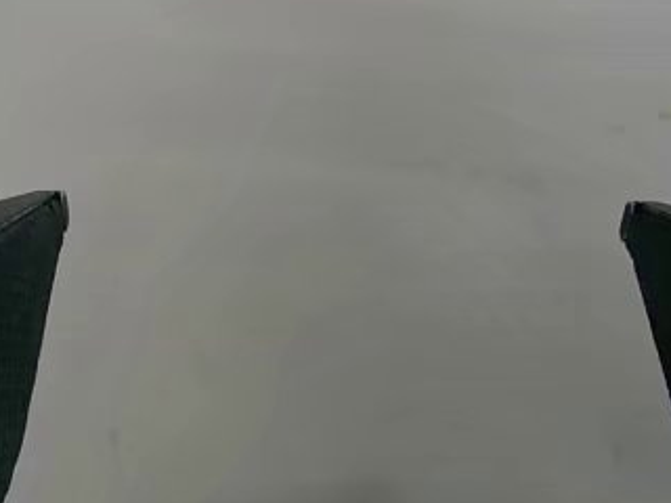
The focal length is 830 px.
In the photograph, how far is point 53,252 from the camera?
9.6cm

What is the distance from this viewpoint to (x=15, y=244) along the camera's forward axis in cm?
8.3

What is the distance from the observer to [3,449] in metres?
0.079

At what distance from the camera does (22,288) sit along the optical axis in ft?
0.278

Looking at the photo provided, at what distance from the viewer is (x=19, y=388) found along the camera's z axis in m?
0.084

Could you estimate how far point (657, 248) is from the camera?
0.098m
